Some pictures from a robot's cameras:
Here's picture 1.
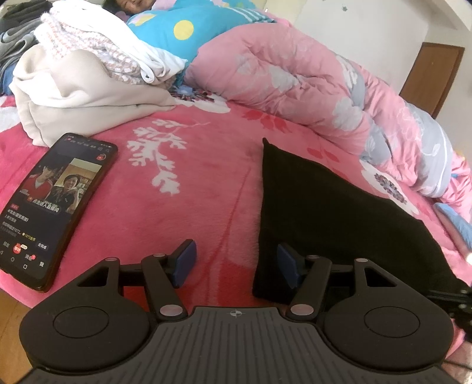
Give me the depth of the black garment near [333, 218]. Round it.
Estimated at 0.26 m.
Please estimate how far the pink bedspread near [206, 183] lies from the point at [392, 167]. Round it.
~0.68 m
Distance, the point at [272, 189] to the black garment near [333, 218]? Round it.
Somewhere around 0.09 m.
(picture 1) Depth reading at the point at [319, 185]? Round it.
It's about 0.31 m away.
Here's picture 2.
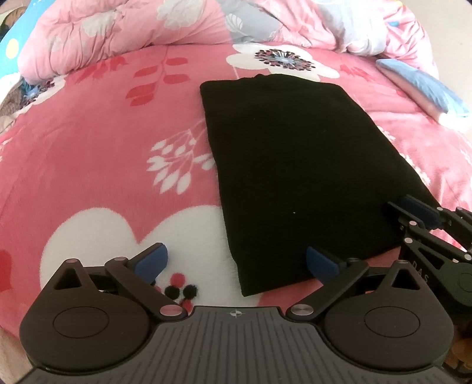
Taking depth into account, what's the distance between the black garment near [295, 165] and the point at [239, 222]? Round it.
It comes to 0.08 m.
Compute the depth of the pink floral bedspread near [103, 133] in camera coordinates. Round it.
It's about 0.23 m away.
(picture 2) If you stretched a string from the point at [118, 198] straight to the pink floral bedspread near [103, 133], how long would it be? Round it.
It's about 0.11 m.
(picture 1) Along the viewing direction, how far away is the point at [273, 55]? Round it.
Somewhere near 0.46 m.
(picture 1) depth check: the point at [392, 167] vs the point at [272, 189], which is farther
The point at [392, 167].
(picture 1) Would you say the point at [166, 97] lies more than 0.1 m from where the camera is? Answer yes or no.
Yes.
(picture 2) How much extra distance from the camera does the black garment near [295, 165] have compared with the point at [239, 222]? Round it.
Roughly 0.03 m farther from the camera.
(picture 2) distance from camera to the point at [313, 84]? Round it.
I'd estimate 0.30 m.
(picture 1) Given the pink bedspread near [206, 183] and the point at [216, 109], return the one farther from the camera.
I think the point at [216, 109].
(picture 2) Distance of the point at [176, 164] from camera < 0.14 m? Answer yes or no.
No.
